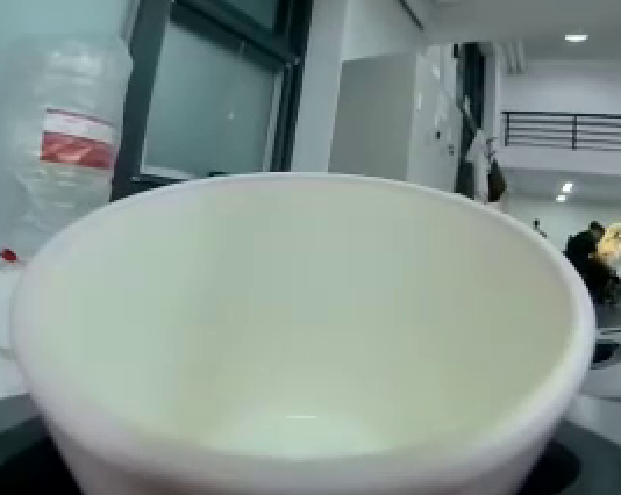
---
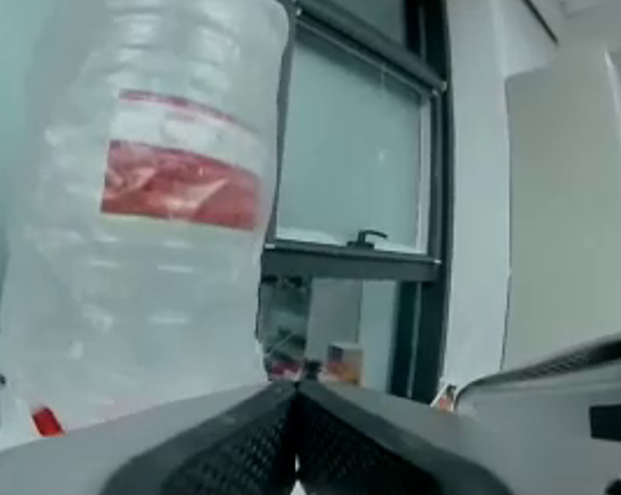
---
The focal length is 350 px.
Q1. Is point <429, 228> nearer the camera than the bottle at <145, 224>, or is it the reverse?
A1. bottle at <145, 224>

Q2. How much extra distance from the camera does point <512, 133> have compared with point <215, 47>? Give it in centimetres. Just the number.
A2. 95

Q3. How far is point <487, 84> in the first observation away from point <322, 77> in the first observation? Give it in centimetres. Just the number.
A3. 512

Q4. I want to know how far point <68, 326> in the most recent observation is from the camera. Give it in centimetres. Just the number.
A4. 22

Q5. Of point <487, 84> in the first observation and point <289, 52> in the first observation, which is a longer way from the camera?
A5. point <487, 84> in the first observation

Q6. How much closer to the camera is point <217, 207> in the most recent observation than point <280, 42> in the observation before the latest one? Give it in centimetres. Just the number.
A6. 134

